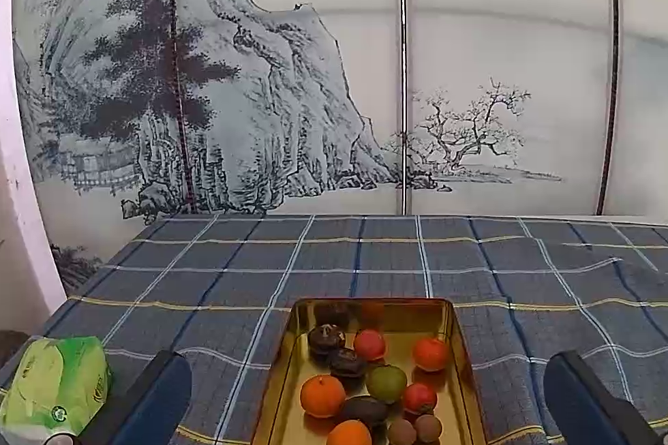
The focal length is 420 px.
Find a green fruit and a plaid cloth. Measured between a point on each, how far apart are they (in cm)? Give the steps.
Green fruit: pixel (364, 408), depth ~ 34.0 cm
Plaid cloth: pixel (667, 310), depth ~ 48.0 cm
Offset across the image ~ 43.3 cm
Depth offset = 48.0 - 34.0 = 14.0 cm
Straight-line distance = sqrt(offset across the image**2 + depth offset**2) = sqrt(43.3**2 + 14.0**2) = 45.5 cm
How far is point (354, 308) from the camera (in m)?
0.467
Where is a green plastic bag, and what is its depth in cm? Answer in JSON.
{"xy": [57, 390], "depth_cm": 28.8}
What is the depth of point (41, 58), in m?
0.736
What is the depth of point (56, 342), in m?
0.346
